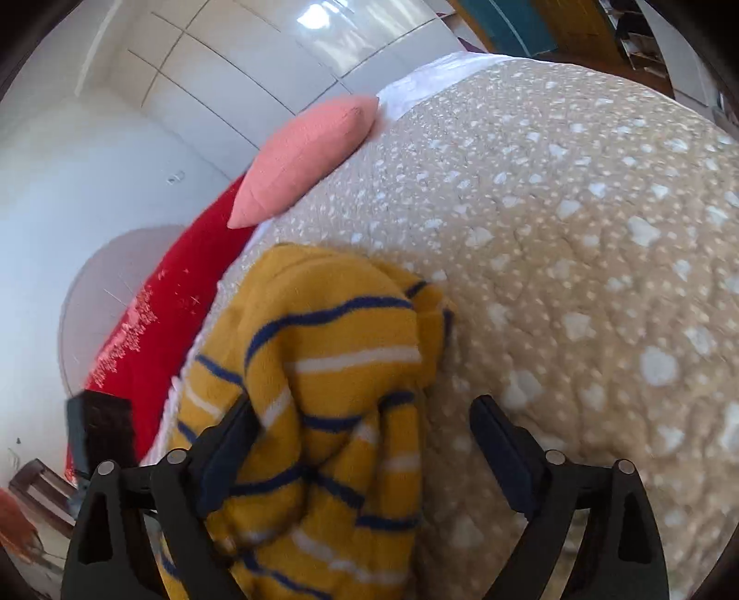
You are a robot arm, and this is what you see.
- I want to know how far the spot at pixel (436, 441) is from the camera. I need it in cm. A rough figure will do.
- 14 centimeters
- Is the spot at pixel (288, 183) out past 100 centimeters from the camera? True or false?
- false
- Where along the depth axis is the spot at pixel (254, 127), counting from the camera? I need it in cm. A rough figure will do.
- 156 centimeters
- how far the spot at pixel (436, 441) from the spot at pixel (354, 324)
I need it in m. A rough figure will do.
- 0.08 meters
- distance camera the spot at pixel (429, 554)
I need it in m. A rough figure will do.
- 0.10 meters
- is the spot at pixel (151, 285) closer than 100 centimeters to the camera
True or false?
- true
